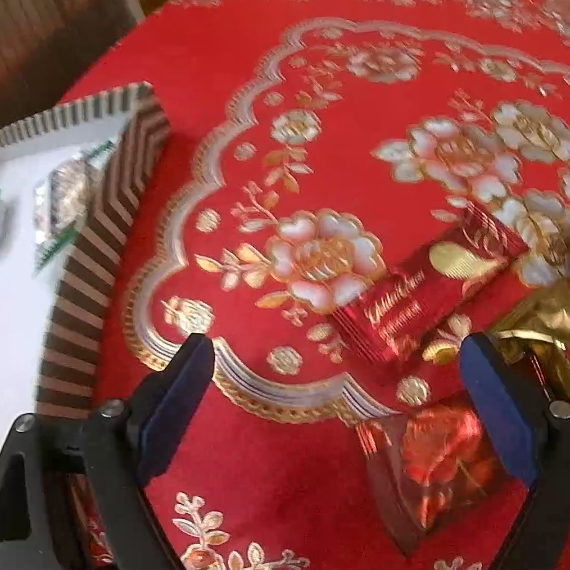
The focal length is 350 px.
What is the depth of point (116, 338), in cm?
13.1
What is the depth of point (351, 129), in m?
0.180
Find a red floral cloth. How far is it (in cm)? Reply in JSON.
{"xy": [340, 96], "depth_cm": 19.3}
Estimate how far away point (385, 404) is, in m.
0.117
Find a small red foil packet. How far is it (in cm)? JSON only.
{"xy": [384, 325], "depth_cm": 12.1}
